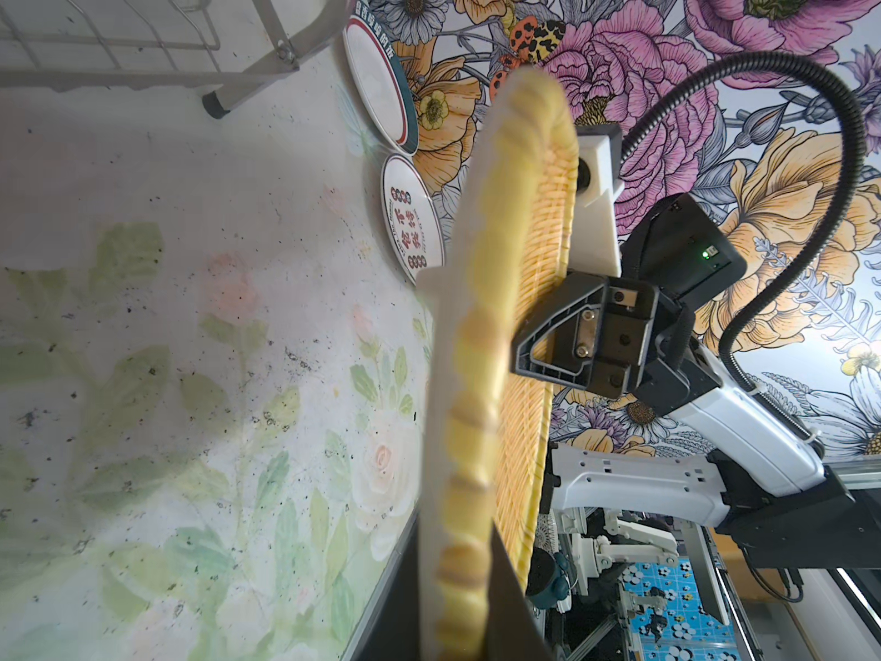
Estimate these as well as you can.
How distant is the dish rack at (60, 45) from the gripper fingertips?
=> Estimated at 12.0 in.
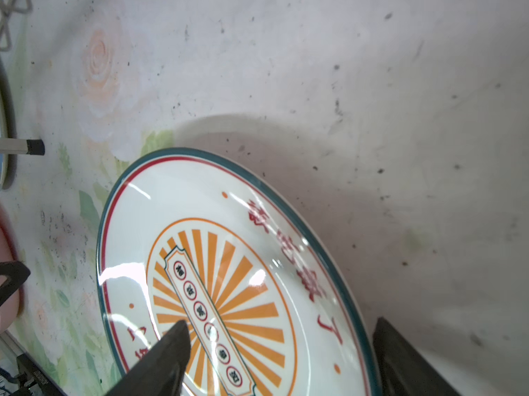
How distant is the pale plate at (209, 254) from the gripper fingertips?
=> Estimated at 2.5 in.
